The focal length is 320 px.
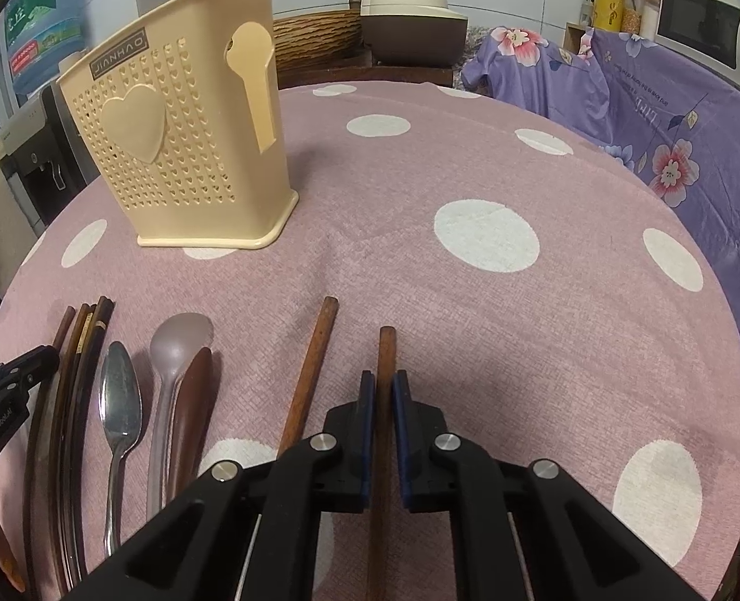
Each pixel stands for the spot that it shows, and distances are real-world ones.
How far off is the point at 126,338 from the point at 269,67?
0.597 ft

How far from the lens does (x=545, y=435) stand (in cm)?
11.1

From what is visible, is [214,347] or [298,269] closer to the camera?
[214,347]

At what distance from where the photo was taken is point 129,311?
16.6 cm

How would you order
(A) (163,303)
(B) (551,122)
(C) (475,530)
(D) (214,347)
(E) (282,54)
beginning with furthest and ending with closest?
(E) (282,54) > (B) (551,122) > (A) (163,303) > (D) (214,347) > (C) (475,530)

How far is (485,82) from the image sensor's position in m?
0.535

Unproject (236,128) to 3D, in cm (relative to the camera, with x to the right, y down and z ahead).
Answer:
(-6.8, -8.6, 13.3)

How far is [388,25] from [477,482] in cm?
72.4

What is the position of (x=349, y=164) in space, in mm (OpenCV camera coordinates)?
(-17, -114, 251)

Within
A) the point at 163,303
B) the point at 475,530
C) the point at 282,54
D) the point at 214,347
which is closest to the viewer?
the point at 475,530

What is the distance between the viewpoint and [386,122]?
312mm

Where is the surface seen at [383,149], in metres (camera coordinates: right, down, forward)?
(0.012, -0.136, 0.266)

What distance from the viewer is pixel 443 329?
147mm

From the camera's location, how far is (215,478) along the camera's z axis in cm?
6.0

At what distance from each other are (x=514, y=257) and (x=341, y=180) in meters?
0.140

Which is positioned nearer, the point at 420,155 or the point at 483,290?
the point at 483,290

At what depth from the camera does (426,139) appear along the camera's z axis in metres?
0.279

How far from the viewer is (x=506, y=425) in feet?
0.380

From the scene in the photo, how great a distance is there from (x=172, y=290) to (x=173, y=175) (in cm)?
7.1

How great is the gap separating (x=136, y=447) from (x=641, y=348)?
26.9cm

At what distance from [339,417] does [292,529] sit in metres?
0.047

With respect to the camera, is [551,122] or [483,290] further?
[551,122]

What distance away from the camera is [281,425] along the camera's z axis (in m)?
0.122
